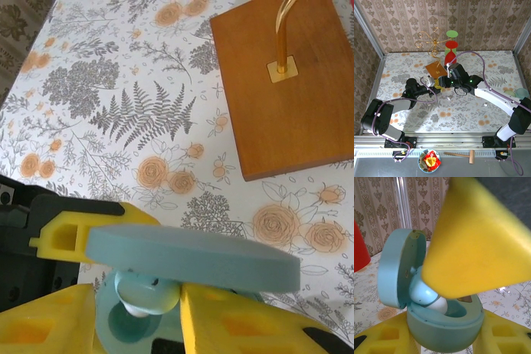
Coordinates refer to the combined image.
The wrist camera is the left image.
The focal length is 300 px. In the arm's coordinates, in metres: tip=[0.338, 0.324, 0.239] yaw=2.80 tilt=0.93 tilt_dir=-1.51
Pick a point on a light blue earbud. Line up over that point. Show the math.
Light blue earbud: at (147, 291)
Spot straight below the gripper: (137, 297)
Offset right in the image ≈ 0.005 m
Offset up in the image ≈ 0.002 m
Image right, in the arm's axes = (cos(yaw), sin(yaw)) = (cos(2.80), sin(2.80)) = (-0.942, 0.335)
Image up, in the arm's axes = (-sin(yaw), cos(yaw)) = (-0.335, -0.942)
Move = offset right · image right + offset up · image up = 0.005 · (-0.942, 0.335) + 0.002 · (-0.335, -0.942) = (-0.005, 0.000) m
New position = tip + move = (0.338, 0.324) + (-0.005, 0.000) = (0.333, 0.324) m
Distance to move = √((-0.005)² + 0.000²) = 0.005 m
Lined up before the move (within 0.02 m)? 0.005 < 0.02, so yes
